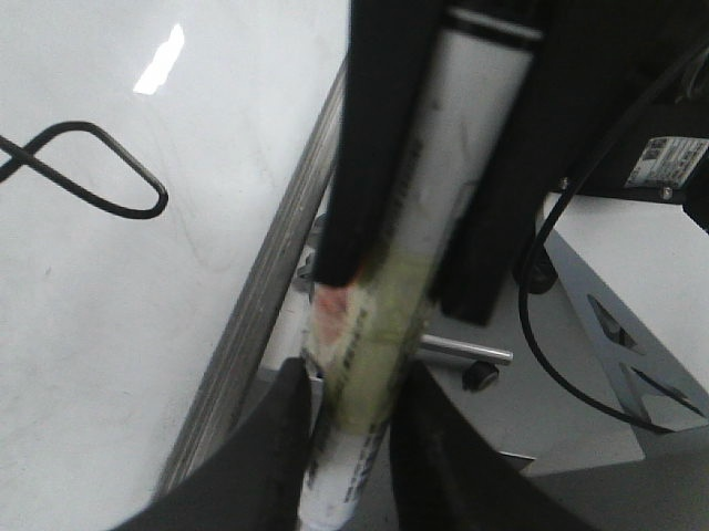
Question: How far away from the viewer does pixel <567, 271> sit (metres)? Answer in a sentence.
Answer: The depth of pixel <567, 271> is 0.424 metres.

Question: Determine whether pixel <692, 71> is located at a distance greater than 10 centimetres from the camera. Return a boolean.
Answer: true

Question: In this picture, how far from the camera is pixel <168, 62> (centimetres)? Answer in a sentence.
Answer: The depth of pixel <168, 62> is 25.1 centimetres.

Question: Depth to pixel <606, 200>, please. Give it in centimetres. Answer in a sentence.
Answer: From the viewpoint of this photo, pixel <606, 200> is 41.7 centimetres away.

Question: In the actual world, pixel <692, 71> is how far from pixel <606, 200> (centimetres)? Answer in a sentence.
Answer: Taking depth into account, pixel <692, 71> and pixel <606, 200> are 11.9 centimetres apart.

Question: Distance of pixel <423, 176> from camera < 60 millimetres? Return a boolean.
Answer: false

